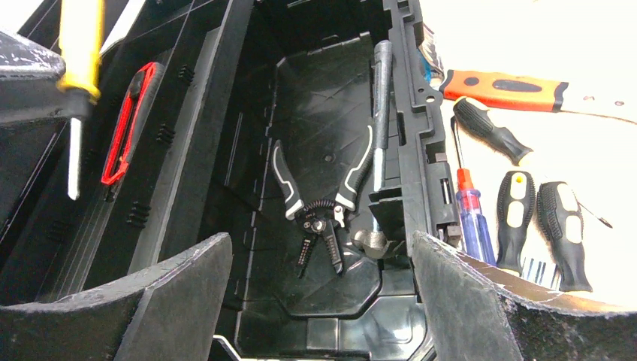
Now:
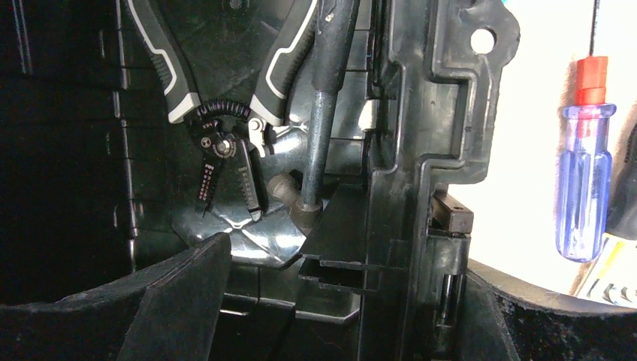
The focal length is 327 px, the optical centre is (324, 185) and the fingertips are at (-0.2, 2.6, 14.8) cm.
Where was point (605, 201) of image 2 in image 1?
[489, 243]
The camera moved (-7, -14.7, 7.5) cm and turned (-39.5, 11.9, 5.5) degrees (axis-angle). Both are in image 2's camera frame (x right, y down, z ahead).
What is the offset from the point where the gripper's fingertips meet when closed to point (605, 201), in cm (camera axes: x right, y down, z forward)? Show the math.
In image 1: (489, 243)
Lens distortion: small
Corrected for the turn = (489, 243) rotated by (39.5, -11.9, -5.5) degrees = (419, -10)
Disparity in y = -10 − 201 = -211 px
Pixels from centre = -10 − 185 = -195 px
Depth = (focal length × move down − pixels from centre × move ahead) ÷ disparity = (327 × (-14.7) − (-195) × 7.5) ÷ (-211) = (-4806.9 − (-1462.5)) ÷ (-211) = -3344.4 ÷ (-211) = 15.9 cm
Right of the camera ≈ 13.9 cm
Down from the camera ≈ 0.8 cm
Offset = (right, down, depth) − fingertips = (13.9, 0.8, 15.9) − (-0.2, 2.6, 14.8) = (14.1, -1.8, 1.1) cm
Is that point where the fingertips would close? no
